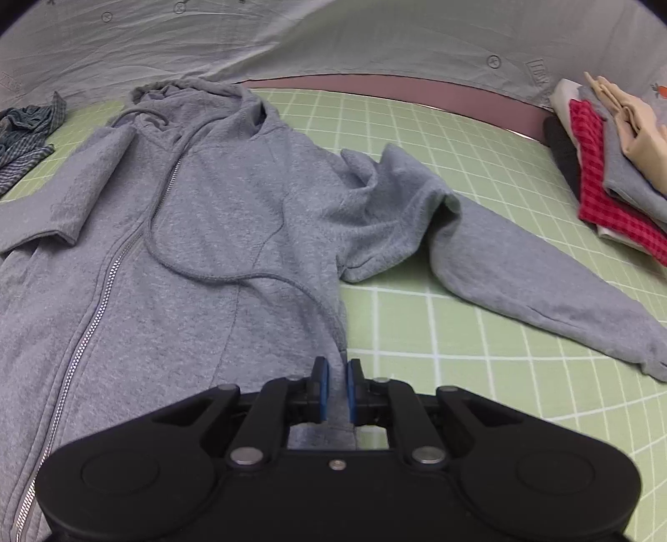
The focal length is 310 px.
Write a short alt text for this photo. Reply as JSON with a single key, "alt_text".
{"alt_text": "A black robot gripper over a grey zip-up garment spread on a green surface, with folded clothes stacked at the right"}
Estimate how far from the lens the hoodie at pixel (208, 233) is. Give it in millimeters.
197
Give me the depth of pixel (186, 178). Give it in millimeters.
234
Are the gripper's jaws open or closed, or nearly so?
Nearly closed
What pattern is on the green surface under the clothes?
A grid of white lines
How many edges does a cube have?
Twelve edges
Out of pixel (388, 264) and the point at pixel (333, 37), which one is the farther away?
point at pixel (333, 37)
